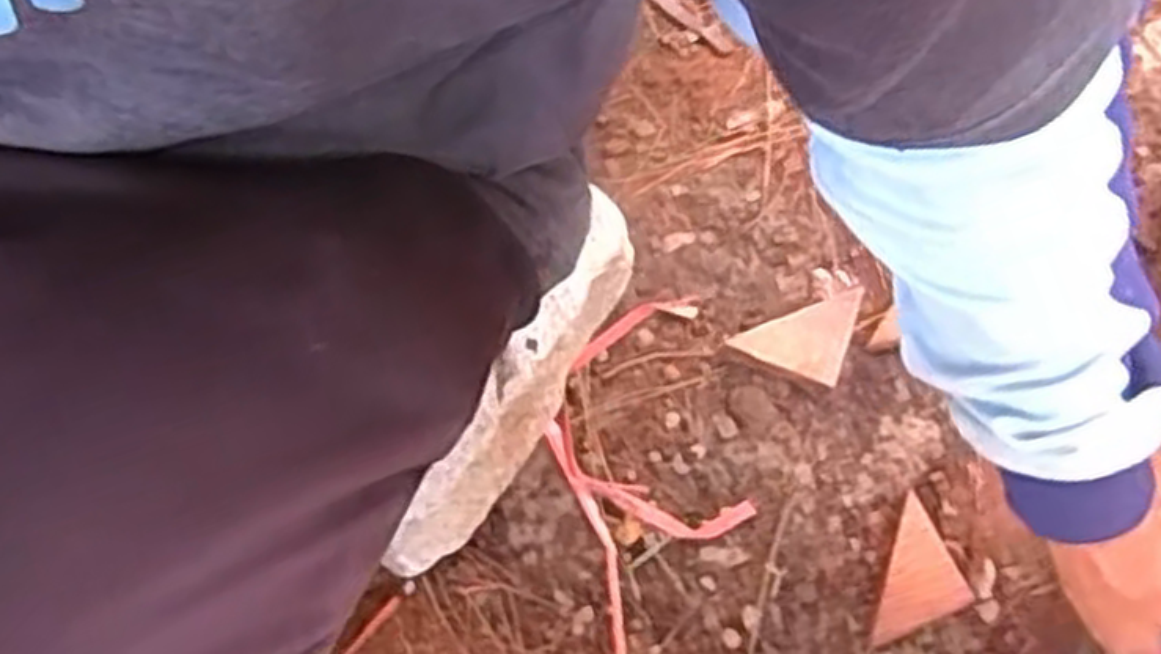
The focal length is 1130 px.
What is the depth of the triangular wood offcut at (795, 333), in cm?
61.2
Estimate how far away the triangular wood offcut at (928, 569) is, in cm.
55.9
